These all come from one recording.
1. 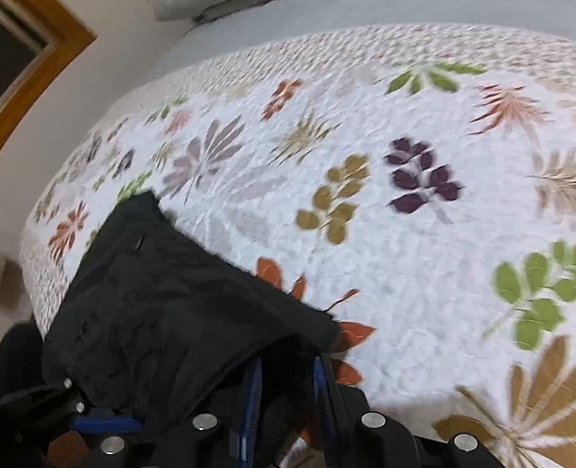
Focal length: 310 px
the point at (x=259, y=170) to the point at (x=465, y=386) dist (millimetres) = 284
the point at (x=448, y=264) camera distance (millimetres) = 181
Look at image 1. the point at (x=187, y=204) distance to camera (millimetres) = 381
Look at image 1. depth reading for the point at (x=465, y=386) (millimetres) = 135
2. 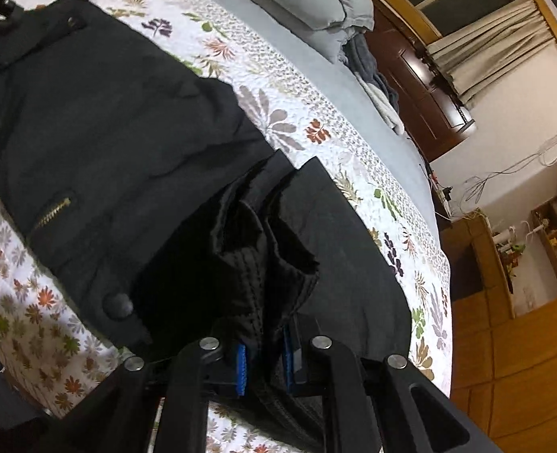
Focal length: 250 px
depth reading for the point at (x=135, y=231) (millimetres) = 137
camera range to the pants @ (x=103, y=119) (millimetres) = 139
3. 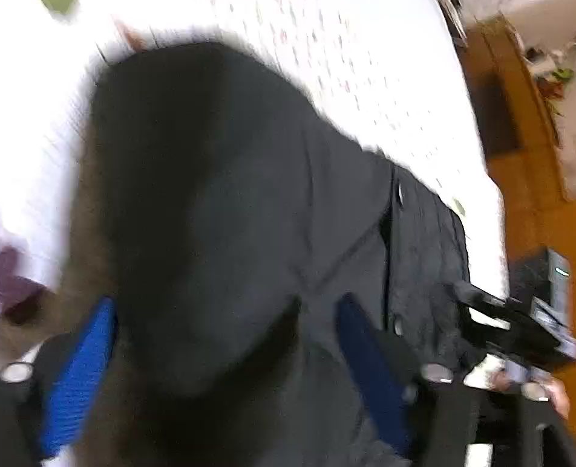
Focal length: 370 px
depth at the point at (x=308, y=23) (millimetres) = 293
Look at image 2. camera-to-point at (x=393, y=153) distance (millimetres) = 830
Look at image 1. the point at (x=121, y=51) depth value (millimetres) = 1387
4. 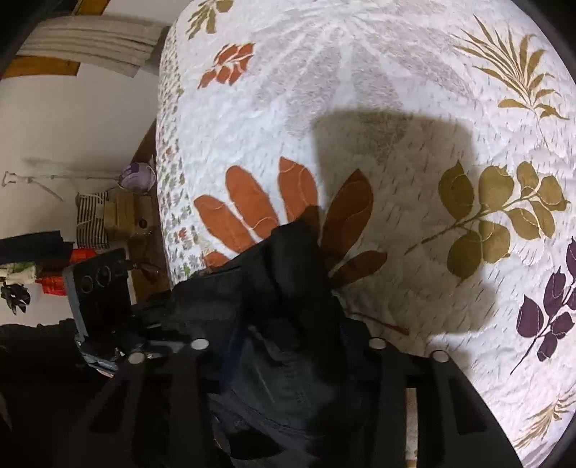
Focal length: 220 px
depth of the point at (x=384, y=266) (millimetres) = 107
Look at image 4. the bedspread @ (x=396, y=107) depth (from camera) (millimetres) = 94
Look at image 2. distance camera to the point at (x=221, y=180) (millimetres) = 192
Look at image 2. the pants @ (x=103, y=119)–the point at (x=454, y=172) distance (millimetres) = 2274
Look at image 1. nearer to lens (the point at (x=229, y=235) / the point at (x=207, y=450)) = point at (x=207, y=450)
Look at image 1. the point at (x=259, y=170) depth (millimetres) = 336
